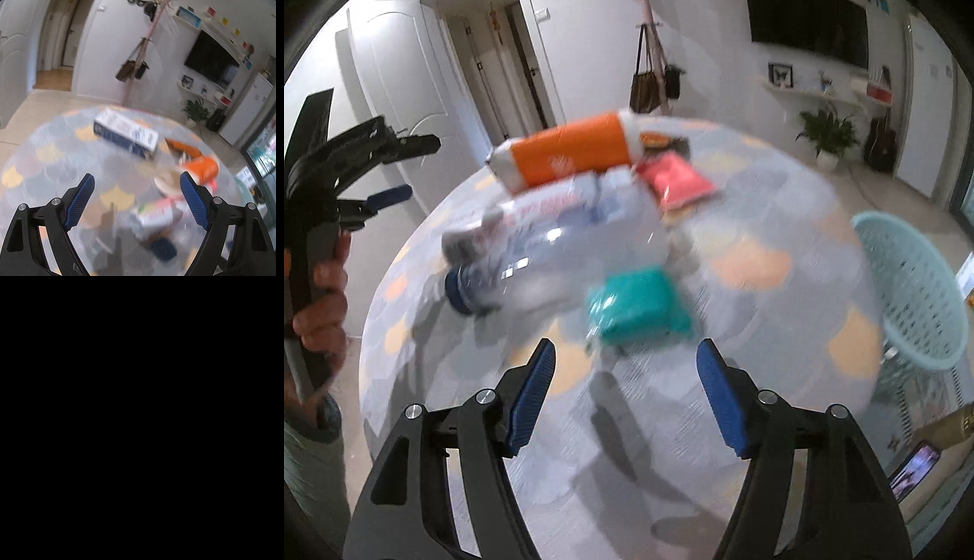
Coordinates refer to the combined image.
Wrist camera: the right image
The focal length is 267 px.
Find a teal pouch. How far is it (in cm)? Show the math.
Position in the image: (638, 306)
Endpoints: (588, 313), (683, 301)
Apparent span = sqrt((683 - 588)**2 + (313 - 301)**2) = 96 px
True span ~ 5.2 cm
Depth = focal length * true span / apparent span = 267 * 5.2 / 96 = 14.5 cm
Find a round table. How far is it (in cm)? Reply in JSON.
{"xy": [787, 348], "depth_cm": 12.6}
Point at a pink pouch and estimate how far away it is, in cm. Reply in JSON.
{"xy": [676, 181], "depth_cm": 20.8}
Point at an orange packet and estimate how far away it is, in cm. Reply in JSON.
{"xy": [572, 151], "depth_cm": 18.5}
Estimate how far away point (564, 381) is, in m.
0.143
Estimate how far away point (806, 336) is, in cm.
12.7
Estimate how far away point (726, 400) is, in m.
0.075
